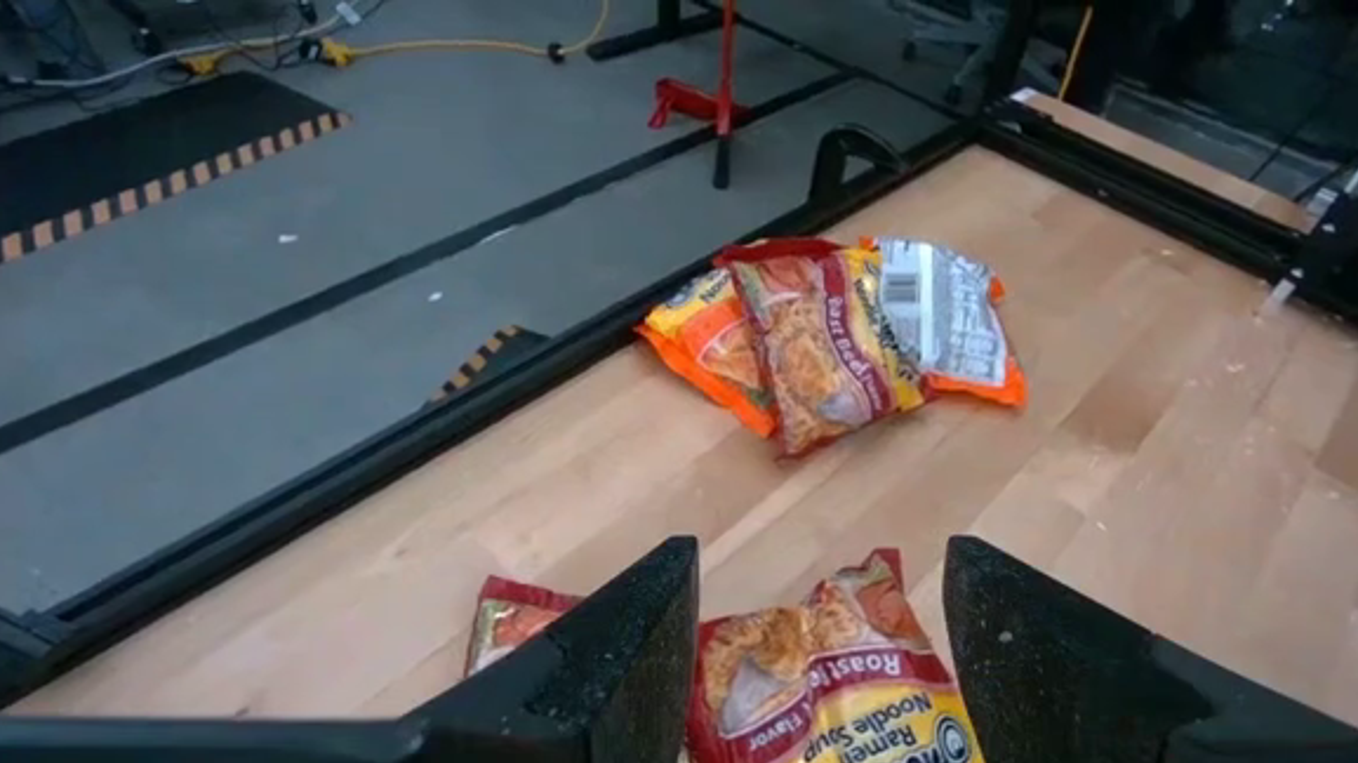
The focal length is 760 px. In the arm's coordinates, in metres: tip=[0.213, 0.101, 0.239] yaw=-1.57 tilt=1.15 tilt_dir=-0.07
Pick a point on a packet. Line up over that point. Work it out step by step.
Packet: pixel (839, 721)
Spot straight below the gripper: below the image
Gap right in the image ≈ 0.056 m
Gap up in the image ≈ 0.072 m
Image right, in the arm's axes = (cos(yaw), sin(yaw)) = (cos(-1.57), sin(-1.57)) = (0.001, -1.000)
Image up, in the arm's axes = (-sin(yaw), cos(yaw)) = (1.000, 0.001)
Move = gap right × image right + gap up × image up = 0.056 × (0.001, -1.000) + 0.072 × (1.000, 0.001) = (0.072, -0.056) m
Target = tip + move = (0.213, 0.101) + (0.072, -0.056) = (0.285, 0.045) m
Length of the move = √(0.072² + (-0.056)²) = 0.091 m
Lined up to begin with (within 0.02 m)? 0.091 ≥ 0.02, so no
